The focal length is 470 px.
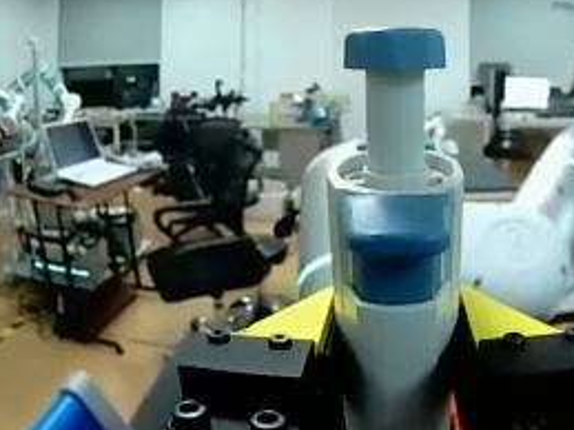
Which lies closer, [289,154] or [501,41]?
[289,154]

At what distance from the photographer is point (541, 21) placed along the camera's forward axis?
4.576m

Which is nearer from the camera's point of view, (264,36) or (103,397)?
(103,397)

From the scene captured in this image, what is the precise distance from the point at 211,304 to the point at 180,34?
3.793 m

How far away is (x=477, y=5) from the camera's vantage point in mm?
4669

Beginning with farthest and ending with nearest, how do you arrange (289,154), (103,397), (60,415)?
(289,154), (103,397), (60,415)

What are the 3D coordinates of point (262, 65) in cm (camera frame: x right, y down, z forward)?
(-30.2, -164.5, 508.3)

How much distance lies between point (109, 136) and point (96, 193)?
12.306 ft

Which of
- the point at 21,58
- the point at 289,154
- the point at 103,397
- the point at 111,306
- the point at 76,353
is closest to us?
the point at 103,397

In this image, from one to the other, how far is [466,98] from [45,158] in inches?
171.41

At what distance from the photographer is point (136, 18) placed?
5293mm

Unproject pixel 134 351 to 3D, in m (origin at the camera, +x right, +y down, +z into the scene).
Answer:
(-0.733, 0.656, 2.083)

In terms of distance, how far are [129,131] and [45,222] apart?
2.980m

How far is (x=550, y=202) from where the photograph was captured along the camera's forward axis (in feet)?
1.404

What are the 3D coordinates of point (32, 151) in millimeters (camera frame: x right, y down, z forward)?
(-1577, -290, 2571)

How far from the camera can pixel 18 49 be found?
505.1 cm

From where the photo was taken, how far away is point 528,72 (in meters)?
4.783

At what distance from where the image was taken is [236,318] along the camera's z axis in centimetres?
240.0

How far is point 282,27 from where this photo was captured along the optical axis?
4932 mm

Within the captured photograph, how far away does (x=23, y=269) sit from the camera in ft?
8.472

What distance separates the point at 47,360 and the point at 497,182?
7.156 feet

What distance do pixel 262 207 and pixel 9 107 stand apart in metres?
2.047
